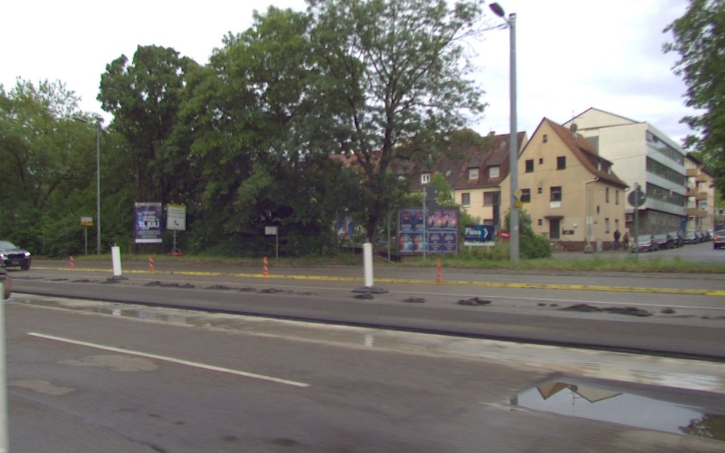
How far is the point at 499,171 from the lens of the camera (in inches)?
2512

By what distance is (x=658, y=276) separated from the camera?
66.2 ft

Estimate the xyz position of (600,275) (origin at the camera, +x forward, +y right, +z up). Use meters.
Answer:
(21.10, 8.00, -1.63)

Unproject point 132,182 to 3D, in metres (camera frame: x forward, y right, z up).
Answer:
(45.48, -18.61, 3.48)

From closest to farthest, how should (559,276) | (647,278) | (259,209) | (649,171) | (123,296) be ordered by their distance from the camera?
(123,296), (647,278), (559,276), (259,209), (649,171)

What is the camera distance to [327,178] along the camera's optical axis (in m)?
36.4

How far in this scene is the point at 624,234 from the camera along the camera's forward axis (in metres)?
65.7

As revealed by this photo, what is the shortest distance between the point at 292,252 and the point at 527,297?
21323 millimetres

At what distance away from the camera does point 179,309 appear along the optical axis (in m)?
13.1

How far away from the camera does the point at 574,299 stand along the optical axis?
13.8 meters

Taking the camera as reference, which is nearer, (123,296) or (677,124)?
(123,296)

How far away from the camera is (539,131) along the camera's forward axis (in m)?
59.3

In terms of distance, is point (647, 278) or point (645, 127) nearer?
point (647, 278)

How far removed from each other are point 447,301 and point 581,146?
5523 cm

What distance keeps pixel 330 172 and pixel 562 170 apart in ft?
105

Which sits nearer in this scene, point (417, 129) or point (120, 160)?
point (417, 129)

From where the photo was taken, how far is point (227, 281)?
21265 mm

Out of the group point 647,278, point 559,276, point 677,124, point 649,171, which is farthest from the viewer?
point 649,171

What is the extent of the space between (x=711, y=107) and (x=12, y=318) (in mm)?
28884

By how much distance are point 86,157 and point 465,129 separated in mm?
40504

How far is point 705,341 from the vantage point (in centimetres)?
847

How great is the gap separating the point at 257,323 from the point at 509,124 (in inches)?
673

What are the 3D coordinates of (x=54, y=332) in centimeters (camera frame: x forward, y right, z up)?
(962, -541, -181)
